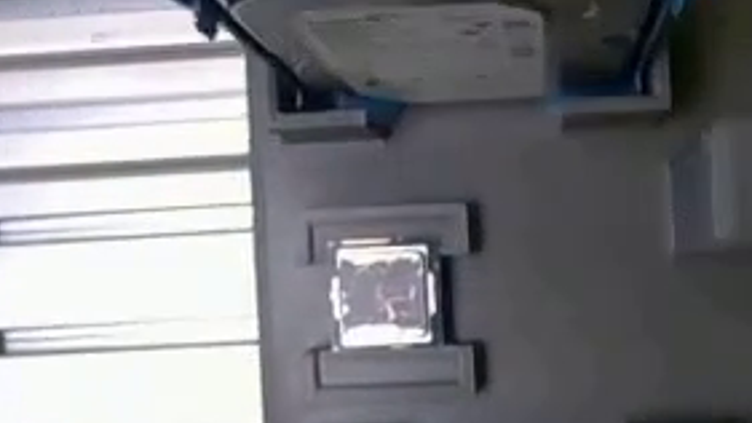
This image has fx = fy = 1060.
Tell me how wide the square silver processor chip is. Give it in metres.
0.035 meters
